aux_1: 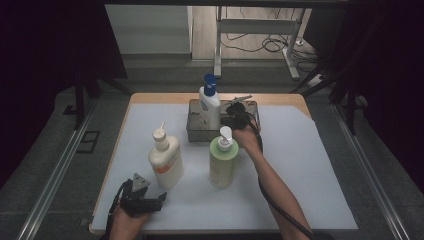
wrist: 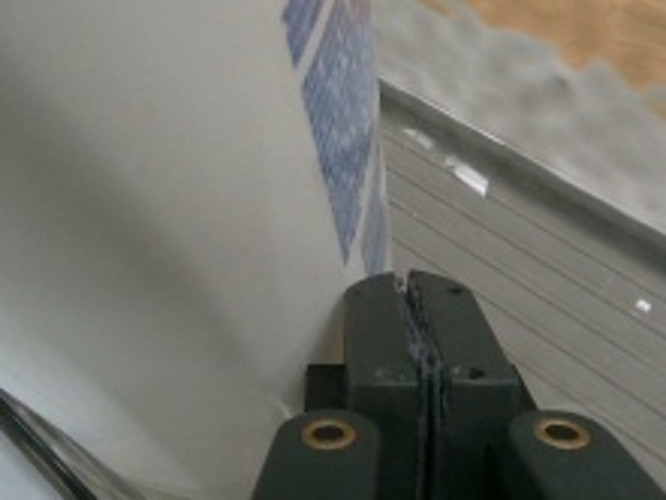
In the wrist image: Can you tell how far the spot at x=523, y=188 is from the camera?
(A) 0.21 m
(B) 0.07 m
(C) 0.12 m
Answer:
A
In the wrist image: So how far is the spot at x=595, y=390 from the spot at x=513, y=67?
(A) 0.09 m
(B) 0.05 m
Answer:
A
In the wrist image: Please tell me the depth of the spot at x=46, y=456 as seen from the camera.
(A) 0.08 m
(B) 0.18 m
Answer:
B
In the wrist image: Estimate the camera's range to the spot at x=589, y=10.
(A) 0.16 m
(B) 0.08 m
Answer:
A
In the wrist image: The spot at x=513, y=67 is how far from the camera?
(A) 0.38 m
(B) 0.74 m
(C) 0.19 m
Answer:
C
